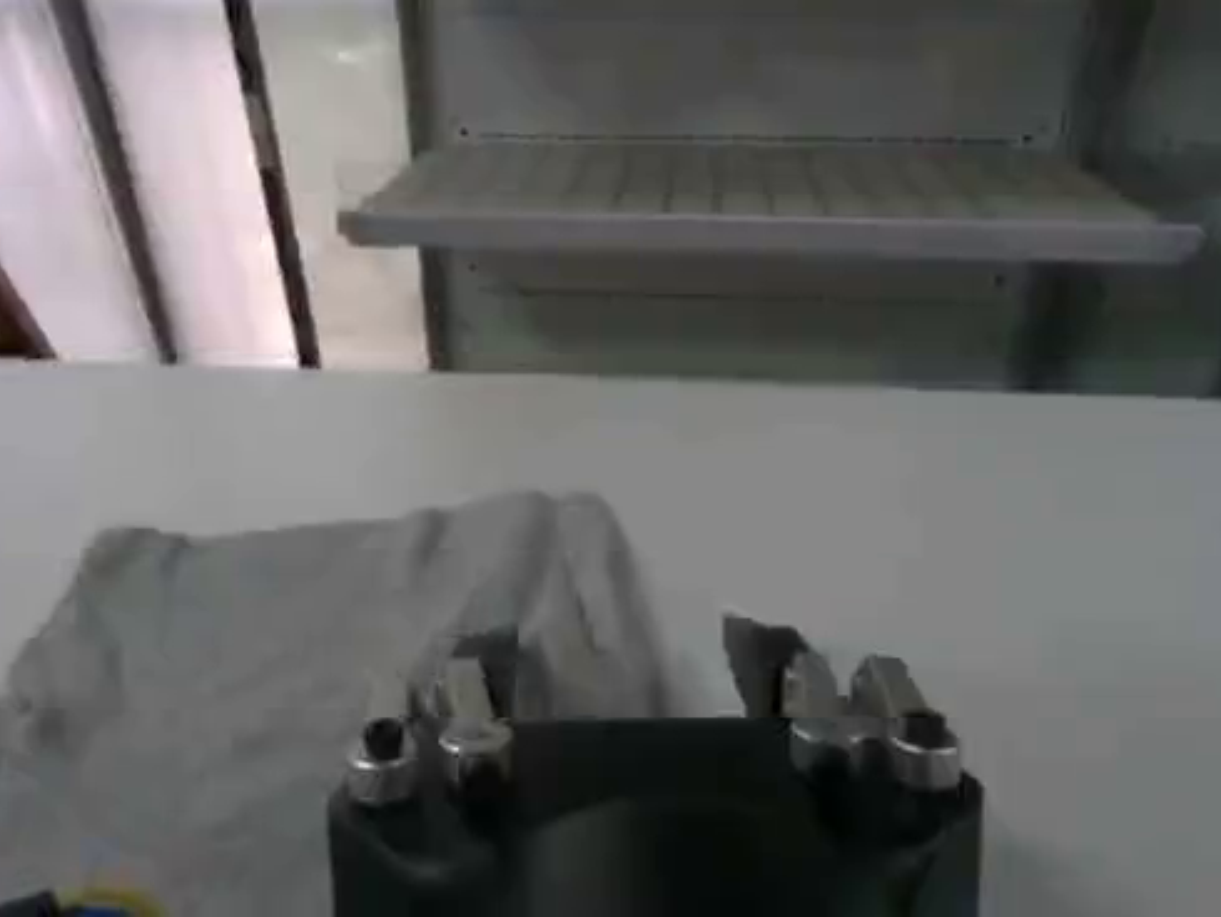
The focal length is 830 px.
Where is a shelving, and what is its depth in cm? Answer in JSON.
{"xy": [928, 203], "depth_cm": 90.5}
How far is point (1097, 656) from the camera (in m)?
0.236
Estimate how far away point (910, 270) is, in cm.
120.6
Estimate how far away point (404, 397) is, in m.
0.384
